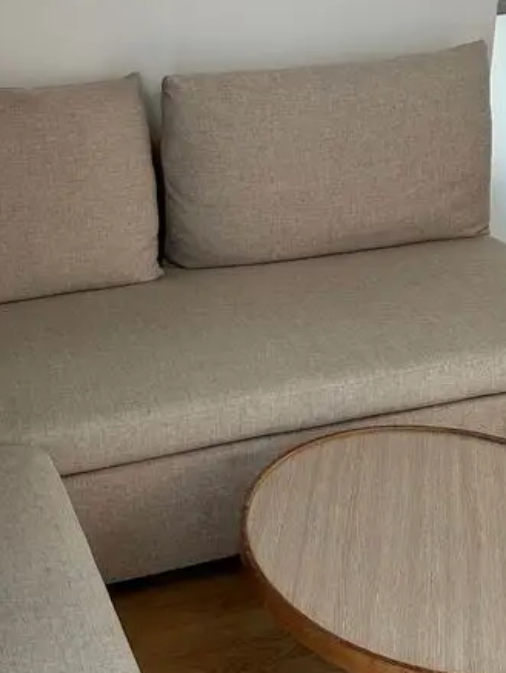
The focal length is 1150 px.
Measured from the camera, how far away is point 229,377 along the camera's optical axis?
1.96m

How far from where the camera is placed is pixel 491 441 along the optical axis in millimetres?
1866

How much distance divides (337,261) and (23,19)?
2.73ft

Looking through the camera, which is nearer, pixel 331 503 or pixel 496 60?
pixel 331 503

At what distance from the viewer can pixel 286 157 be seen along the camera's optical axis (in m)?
2.36

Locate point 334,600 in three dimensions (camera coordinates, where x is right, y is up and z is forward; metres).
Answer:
(0.10, -0.34, 1.51)

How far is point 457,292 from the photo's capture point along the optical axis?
7.51 ft

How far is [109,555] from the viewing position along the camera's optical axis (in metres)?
1.96

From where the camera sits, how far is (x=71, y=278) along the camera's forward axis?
2.22m

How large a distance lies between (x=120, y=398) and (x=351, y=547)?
484 millimetres

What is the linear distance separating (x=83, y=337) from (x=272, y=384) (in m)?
0.36

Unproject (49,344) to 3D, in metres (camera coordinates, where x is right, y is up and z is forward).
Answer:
(-0.36, -0.01, 2.02)

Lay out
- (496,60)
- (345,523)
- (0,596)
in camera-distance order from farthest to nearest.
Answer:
(496,60) → (345,523) → (0,596)

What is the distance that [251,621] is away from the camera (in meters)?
2.00

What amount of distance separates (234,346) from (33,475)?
20.1 inches

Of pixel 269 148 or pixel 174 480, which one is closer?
pixel 174 480

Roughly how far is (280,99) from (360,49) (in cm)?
40

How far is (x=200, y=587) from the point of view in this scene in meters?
2.09

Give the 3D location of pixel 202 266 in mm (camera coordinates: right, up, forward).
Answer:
(-106, 147, 2386)

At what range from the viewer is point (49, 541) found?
152 cm

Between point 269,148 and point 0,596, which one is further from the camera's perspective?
point 269,148

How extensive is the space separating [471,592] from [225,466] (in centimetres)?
56

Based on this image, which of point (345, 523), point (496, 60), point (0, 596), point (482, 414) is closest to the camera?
point (0, 596)
